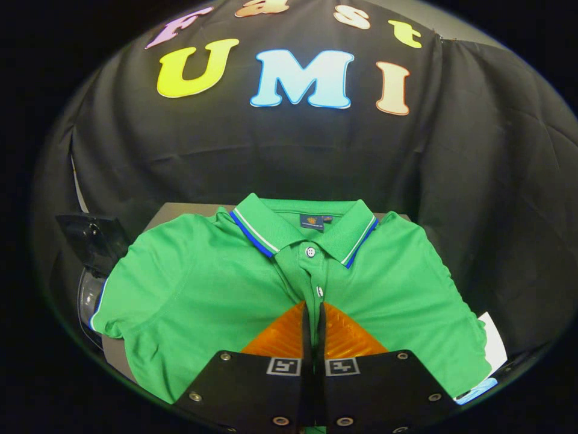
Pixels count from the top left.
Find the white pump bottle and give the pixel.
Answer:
I can't see the white pump bottle here.
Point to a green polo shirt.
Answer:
200,295
